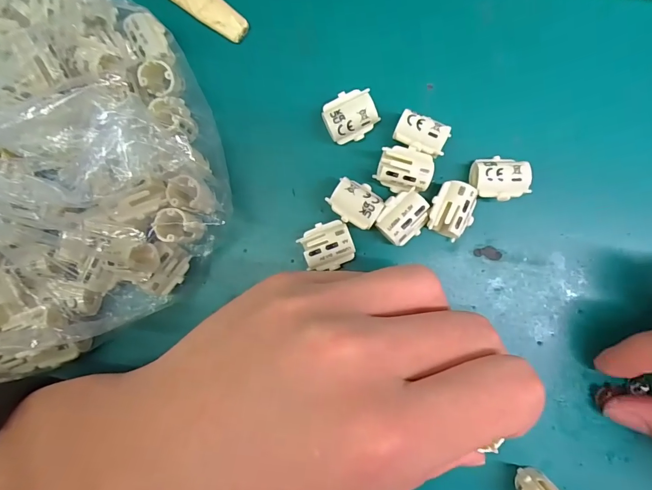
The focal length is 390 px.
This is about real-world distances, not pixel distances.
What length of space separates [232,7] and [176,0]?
0.026 meters

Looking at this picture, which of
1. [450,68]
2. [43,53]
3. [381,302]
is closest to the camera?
[381,302]

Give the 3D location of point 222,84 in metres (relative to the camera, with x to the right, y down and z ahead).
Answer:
(-0.047, -0.073, 0.177)

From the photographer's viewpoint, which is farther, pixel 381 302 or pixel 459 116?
pixel 459 116

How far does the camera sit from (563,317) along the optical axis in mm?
172

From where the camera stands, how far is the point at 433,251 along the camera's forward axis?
17.4cm

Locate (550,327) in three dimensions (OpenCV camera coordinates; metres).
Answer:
(0.100, 0.037, 0.172)

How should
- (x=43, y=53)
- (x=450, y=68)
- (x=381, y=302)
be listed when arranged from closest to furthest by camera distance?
(x=381, y=302), (x=43, y=53), (x=450, y=68)

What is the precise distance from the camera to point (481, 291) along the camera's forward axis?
173 mm

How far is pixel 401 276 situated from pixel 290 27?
5.11 inches

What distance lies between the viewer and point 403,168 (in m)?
0.162

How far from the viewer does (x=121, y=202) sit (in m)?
0.153

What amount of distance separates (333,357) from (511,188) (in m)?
0.111

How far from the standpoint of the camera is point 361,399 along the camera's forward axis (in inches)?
3.78

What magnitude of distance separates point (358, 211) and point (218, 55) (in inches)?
3.80

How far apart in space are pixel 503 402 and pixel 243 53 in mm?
173

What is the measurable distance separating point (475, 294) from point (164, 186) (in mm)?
141

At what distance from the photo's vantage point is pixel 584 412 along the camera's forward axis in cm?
17.0

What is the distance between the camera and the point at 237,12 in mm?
176

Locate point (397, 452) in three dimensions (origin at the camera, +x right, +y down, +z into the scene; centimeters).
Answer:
(1.7, 4.9, 9.1)

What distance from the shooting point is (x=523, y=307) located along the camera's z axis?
6.81 inches
